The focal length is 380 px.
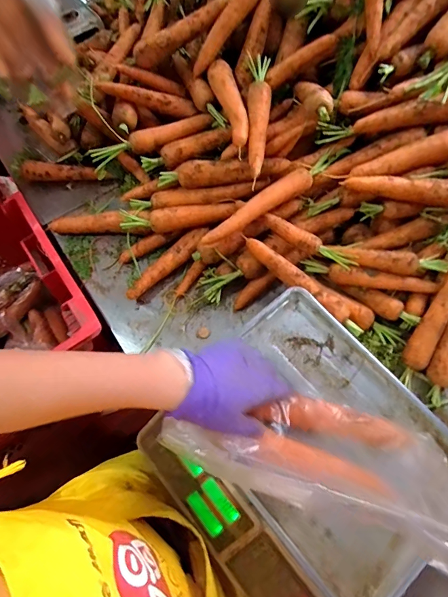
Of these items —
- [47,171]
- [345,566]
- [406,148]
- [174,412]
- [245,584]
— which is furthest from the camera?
[47,171]

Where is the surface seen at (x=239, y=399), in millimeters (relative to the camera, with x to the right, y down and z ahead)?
(15, 97, 362)

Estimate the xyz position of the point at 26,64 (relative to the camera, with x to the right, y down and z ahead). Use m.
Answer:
(-0.312, -0.369, 0.596)

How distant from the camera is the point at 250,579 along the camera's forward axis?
1.543ft

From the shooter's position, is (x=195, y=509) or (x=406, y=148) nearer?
(x=195, y=509)

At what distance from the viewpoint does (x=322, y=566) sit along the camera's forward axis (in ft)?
1.369

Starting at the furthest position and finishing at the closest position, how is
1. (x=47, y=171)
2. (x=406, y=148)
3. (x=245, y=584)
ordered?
(x=47, y=171) > (x=406, y=148) > (x=245, y=584)

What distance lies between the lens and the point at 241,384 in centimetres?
36.7

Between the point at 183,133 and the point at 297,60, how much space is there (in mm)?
238

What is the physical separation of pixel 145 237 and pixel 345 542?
0.555 m

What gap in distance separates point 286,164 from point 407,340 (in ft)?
1.157

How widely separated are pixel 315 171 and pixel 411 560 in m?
0.552

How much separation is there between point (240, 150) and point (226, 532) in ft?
1.878

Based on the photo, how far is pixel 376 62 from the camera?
61.0cm

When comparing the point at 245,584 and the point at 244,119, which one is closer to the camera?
the point at 245,584

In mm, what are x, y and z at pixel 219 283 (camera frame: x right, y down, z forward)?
(-8, -25, 646)

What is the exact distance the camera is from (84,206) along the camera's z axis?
29.90 inches

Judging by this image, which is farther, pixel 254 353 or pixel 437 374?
pixel 437 374

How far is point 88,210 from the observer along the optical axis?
0.756 meters

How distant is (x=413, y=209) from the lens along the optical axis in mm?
612

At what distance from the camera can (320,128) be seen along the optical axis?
652mm

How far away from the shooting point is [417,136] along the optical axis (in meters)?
0.607

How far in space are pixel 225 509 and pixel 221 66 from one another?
0.719m
